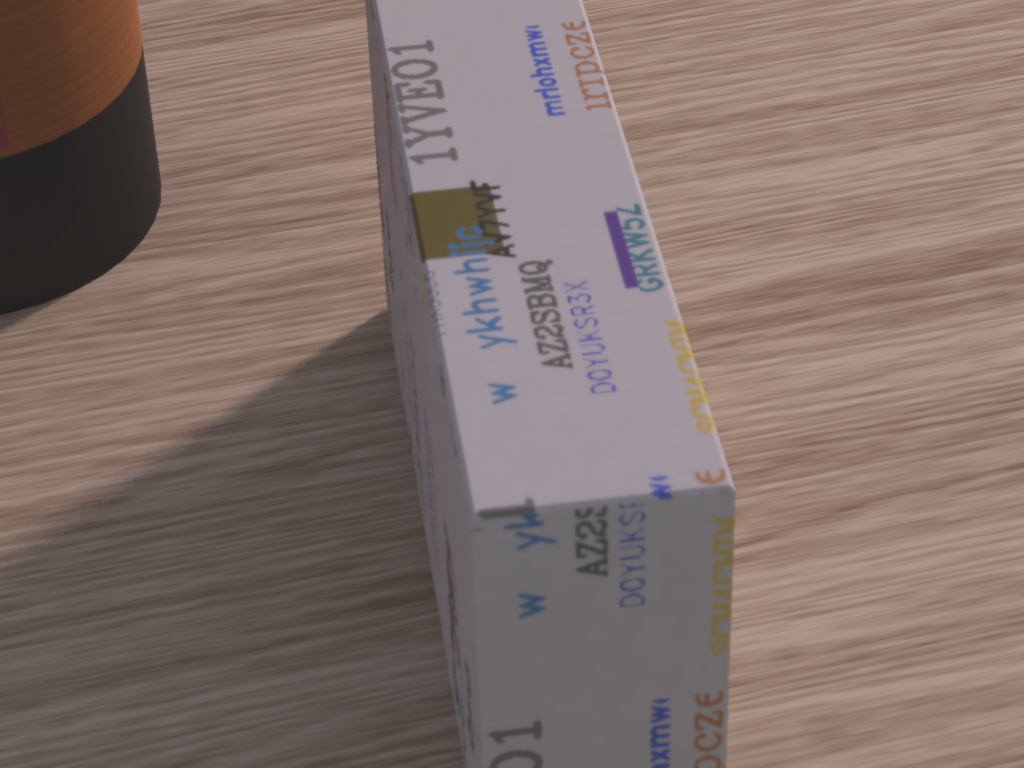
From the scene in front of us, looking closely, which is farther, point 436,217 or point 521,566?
point 436,217

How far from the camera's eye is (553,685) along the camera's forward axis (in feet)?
1.35

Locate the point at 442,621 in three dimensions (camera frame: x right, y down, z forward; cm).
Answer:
(-1.3, 4.4, 49.2)

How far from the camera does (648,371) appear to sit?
1.351 feet

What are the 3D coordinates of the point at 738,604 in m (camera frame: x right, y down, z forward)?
(0.043, 0.042, 0.502)

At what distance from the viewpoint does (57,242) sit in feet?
1.89

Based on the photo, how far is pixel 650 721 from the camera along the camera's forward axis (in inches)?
16.48

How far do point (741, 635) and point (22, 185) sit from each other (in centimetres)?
18.6

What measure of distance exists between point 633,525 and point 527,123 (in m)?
0.10

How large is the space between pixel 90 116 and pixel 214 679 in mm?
141

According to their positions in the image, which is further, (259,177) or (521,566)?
(259,177)

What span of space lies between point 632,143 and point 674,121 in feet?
0.05

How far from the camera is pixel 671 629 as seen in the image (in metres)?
0.41

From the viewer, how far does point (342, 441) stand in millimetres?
543

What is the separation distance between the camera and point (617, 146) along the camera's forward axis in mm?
461

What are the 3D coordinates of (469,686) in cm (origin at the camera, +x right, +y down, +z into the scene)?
(-0.7, 5.0, 43.2)

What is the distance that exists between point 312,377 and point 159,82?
0.13 m

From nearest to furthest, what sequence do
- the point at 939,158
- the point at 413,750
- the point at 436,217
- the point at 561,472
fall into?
the point at 561,472 → the point at 436,217 → the point at 413,750 → the point at 939,158

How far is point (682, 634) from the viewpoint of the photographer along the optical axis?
16.04 inches

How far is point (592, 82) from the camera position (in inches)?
18.81

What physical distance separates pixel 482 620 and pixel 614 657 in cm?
2.3

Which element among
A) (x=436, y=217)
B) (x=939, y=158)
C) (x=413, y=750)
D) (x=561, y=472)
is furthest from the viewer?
(x=939, y=158)

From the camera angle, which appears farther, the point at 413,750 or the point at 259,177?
the point at 259,177
